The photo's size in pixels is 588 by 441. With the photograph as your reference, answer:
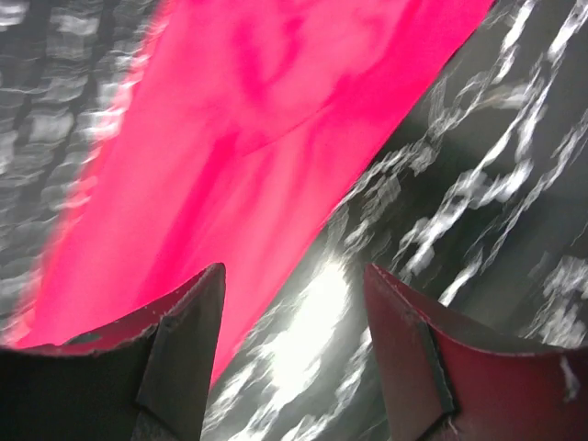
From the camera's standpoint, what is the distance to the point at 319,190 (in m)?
0.305

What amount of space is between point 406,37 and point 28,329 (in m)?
0.469

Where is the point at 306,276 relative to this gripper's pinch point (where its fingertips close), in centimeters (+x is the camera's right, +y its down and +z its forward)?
(1.0, 2.7, 17.2)

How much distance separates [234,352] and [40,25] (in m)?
0.367

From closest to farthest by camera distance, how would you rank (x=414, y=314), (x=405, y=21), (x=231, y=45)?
(x=414, y=314), (x=405, y=21), (x=231, y=45)

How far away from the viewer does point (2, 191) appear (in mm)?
373

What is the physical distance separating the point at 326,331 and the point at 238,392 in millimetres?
109

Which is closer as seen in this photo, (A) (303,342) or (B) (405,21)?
(B) (405,21)

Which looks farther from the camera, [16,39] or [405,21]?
[16,39]

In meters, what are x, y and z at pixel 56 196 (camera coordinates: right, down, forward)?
(-0.244, -0.029, 0.361)

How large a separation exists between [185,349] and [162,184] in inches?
10.56

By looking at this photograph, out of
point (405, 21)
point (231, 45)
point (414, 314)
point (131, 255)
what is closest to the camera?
point (414, 314)

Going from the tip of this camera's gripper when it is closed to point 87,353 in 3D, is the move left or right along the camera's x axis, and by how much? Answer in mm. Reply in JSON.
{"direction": "left", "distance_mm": 32}

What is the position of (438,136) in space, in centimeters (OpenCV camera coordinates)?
(11.4, -7.1, 28.9)

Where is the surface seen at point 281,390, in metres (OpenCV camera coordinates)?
(-0.015, 0.155, 0.336)

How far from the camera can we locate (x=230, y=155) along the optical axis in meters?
0.317

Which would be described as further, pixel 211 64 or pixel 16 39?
pixel 16 39

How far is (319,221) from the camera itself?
1.022 feet

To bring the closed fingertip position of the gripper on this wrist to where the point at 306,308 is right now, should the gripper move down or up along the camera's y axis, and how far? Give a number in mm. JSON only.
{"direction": "down", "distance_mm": 56}

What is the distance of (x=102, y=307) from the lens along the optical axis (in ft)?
1.187

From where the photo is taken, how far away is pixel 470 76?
0.920 feet

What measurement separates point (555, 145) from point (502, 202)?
0.187 feet

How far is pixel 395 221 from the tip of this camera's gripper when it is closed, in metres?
0.176

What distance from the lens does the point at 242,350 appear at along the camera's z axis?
0.340 m

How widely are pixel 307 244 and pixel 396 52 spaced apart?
172mm

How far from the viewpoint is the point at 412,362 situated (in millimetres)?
89

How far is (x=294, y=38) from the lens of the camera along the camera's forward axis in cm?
29.5
